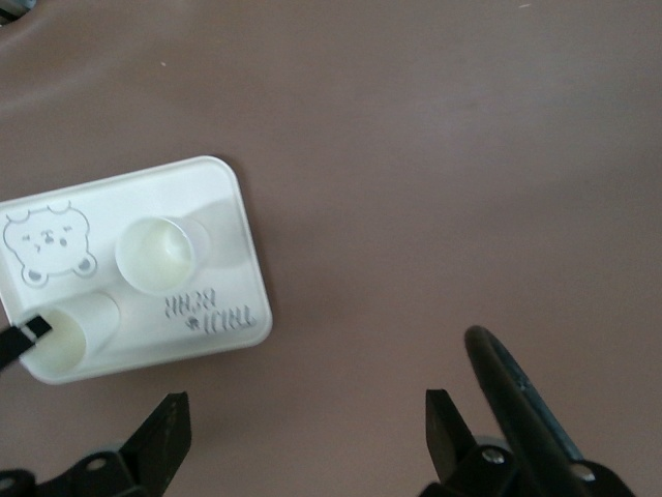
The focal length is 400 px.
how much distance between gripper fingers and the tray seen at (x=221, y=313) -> The tray seen at (x=221, y=313) is 12.9 in away.
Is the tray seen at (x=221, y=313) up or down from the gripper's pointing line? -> It's down.
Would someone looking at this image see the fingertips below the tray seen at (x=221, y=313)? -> Yes.
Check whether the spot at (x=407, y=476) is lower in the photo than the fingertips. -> Yes.
